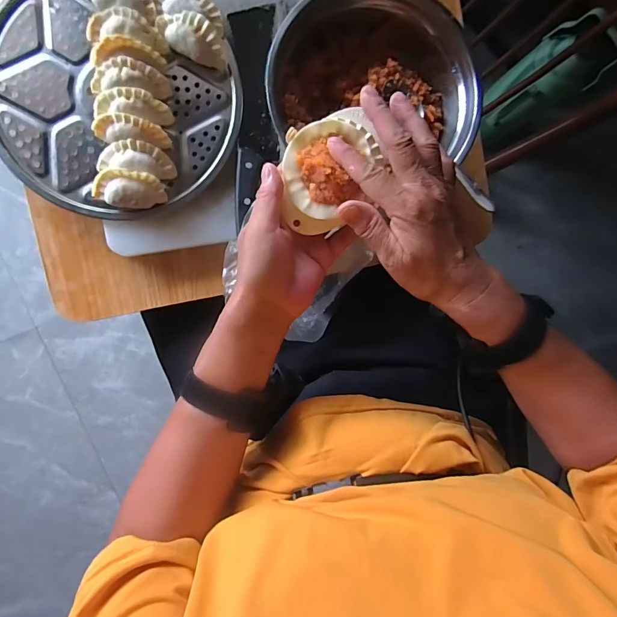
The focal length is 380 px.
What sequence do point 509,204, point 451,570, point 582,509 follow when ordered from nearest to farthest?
1. point 451,570
2. point 582,509
3. point 509,204

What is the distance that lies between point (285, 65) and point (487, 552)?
46.6 cm

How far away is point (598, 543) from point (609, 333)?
1189 millimetres

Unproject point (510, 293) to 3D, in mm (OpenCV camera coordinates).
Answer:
(156, -12, 297)

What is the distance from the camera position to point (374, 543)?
0.244 meters

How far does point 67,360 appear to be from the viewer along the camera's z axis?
3.147 ft

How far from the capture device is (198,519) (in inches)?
11.77

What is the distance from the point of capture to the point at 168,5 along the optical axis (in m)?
0.407

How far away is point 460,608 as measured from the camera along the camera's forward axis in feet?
0.685

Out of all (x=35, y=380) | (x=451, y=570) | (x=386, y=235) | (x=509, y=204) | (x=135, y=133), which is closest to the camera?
(x=451, y=570)

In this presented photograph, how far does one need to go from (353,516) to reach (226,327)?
6.40 inches

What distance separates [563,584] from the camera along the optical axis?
0.669 ft

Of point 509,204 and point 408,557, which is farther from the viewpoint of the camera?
point 509,204

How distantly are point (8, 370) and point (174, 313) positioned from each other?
2.372 feet

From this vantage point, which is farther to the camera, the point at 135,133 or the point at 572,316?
the point at 572,316

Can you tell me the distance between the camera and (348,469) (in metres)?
0.317

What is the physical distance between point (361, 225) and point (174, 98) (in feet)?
0.949

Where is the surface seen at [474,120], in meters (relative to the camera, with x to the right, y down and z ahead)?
(0.181, -0.204, 0.417)

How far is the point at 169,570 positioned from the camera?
266mm

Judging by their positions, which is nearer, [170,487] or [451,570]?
[451,570]

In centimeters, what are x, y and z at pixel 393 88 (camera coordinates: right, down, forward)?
(9.5, -24.5, 42.8)

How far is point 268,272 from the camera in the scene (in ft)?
0.946

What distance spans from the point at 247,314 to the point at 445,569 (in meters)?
0.206
